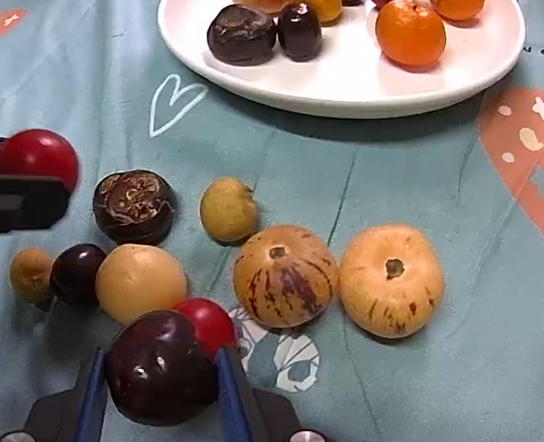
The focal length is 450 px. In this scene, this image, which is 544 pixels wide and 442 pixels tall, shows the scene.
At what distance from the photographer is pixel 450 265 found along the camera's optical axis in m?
0.194

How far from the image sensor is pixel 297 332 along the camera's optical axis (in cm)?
18.6

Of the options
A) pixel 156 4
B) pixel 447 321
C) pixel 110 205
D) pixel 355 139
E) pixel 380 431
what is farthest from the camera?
pixel 156 4

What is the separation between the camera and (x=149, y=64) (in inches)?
11.78

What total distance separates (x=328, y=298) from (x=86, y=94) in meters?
0.229

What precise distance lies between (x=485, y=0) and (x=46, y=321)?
0.356 meters

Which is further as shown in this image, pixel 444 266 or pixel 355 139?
pixel 355 139

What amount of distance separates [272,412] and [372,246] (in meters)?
0.098

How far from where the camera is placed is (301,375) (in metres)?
0.174

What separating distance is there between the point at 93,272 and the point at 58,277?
1.8cm

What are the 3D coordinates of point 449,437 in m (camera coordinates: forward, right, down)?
(0.153, 0.075, 0.081)

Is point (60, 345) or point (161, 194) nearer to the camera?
point (60, 345)

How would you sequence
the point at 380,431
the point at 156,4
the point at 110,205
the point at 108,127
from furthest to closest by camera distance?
the point at 156,4 → the point at 108,127 → the point at 110,205 → the point at 380,431

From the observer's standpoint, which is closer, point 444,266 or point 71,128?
point 444,266

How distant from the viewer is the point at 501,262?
0.191 meters

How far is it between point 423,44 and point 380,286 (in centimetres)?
15.6

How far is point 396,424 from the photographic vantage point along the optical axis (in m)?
0.159

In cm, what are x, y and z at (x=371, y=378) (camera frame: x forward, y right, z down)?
(17.1, 4.2, 6.2)

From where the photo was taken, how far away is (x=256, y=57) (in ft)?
0.886

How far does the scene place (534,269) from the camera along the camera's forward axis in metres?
0.187

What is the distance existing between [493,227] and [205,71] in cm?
16.9

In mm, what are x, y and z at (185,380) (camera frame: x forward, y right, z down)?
(107, -21, 40)

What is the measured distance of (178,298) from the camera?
18.3 centimetres
